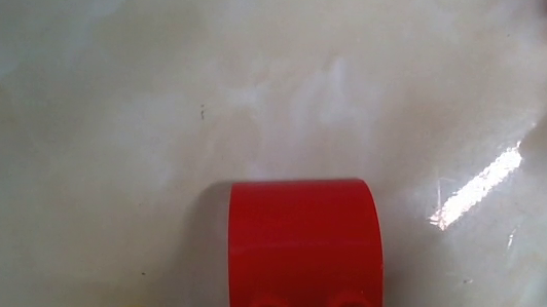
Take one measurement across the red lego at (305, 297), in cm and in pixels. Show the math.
Physical size ≈ 3.1 cm
Opposite edges: (230, 300), (381, 295)
Size in pixels = sqrt((381 - 230)^2 + (300 - 295)^2) = 151 px
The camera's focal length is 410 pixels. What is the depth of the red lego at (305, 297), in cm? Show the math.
Depth = focal length * physical size / size in pixels = 410 * 3.1 / 151 = 8.4 cm
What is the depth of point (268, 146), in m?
0.096
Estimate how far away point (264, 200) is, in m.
0.090
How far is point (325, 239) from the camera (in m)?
0.084
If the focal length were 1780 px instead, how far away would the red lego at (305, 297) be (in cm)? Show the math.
Depth = focal length * physical size / size in pixels = 1780 * 3.1 / 151 = 36.5 cm
